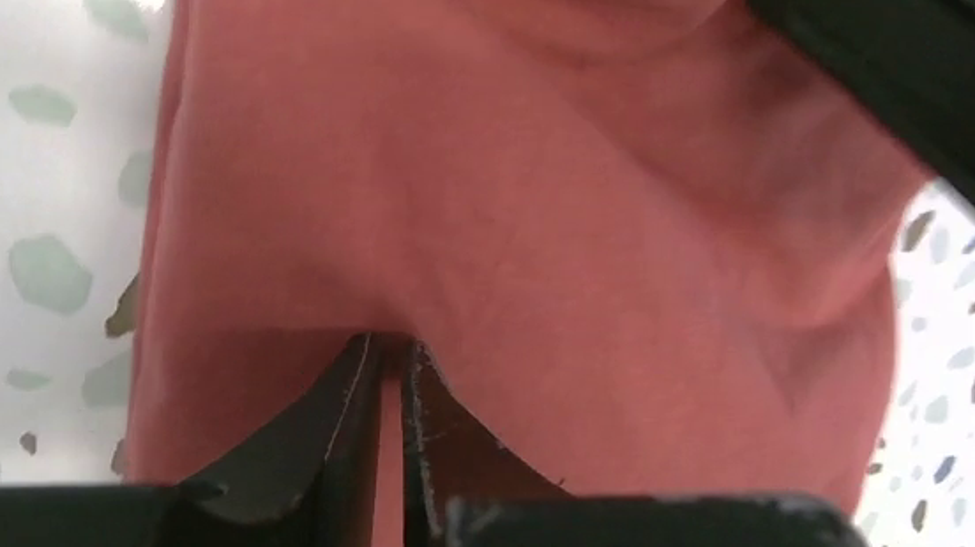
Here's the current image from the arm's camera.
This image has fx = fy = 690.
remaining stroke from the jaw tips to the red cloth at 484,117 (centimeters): 3.4
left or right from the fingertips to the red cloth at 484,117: right
